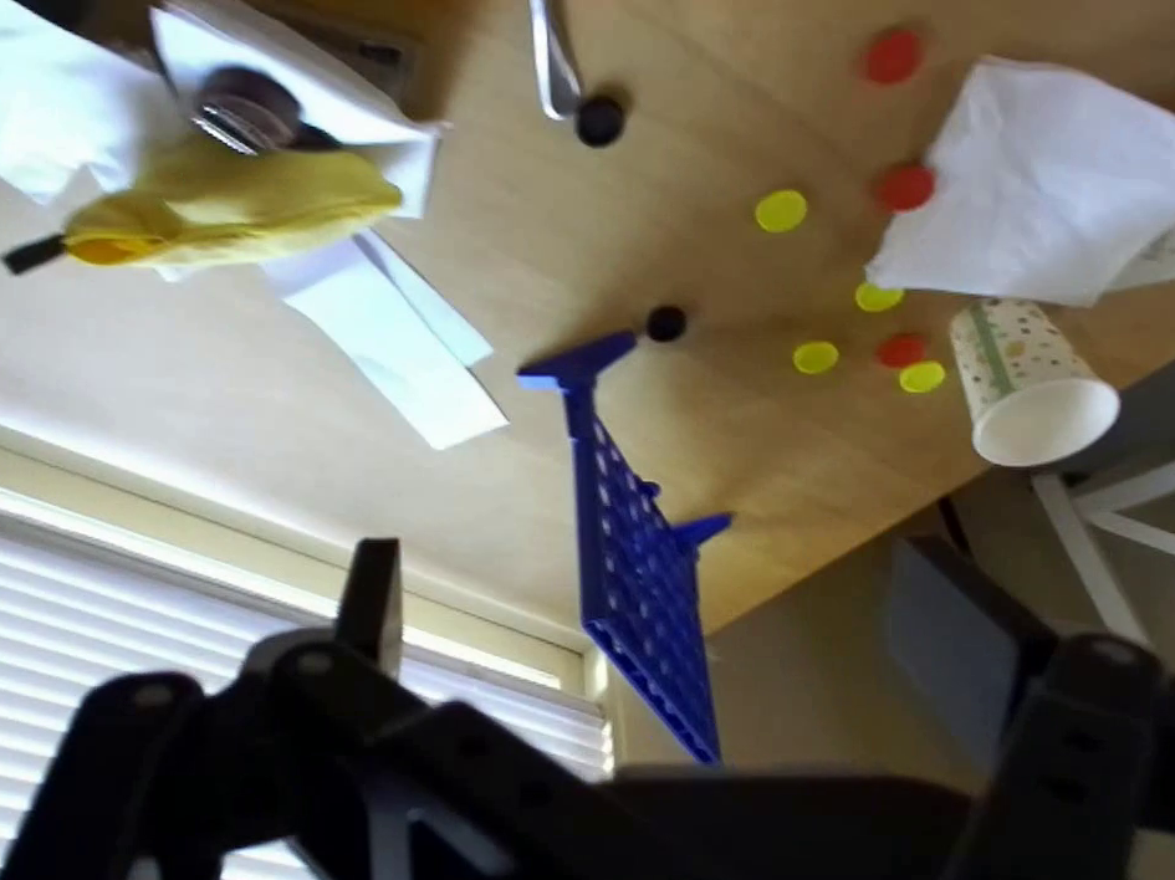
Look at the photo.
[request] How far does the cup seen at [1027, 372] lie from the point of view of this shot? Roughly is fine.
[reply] 61 cm
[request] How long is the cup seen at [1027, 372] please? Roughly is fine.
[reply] 12 cm
